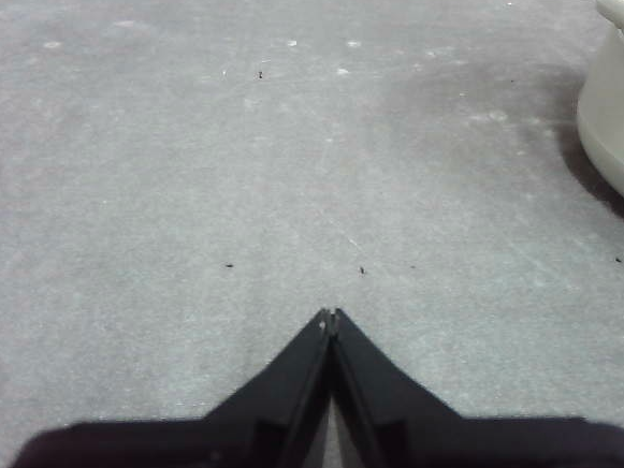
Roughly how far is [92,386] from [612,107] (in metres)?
0.32

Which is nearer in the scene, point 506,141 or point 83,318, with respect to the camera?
point 83,318

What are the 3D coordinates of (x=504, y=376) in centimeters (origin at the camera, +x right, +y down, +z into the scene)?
(8.7, 6.5, 22.0)

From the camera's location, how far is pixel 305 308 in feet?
0.81

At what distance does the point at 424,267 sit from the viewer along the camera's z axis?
0.27 meters

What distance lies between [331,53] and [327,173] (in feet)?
0.69

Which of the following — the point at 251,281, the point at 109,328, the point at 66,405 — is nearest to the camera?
the point at 66,405

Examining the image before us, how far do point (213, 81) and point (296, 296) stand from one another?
261mm

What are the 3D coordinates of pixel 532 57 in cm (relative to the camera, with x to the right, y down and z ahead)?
(22.6, -18.2, 49.4)

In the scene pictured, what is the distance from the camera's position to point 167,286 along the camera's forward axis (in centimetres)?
25.7

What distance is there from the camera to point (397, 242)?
28.4 cm

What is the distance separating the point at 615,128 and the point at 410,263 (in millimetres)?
151

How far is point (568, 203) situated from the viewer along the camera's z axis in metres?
0.31

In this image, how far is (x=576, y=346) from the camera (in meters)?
0.23

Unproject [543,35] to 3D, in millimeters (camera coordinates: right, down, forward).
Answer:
(261, -224, 540)

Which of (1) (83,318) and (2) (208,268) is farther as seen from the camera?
(2) (208,268)

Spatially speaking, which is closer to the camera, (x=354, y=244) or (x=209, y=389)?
(x=209, y=389)

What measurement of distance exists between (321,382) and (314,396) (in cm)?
1.0

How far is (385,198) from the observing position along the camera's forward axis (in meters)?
0.32

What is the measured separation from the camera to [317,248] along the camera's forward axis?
27.9 cm

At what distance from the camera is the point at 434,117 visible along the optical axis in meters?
0.40

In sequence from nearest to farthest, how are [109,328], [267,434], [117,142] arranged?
1. [267,434]
2. [109,328]
3. [117,142]

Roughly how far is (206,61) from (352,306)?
321 mm
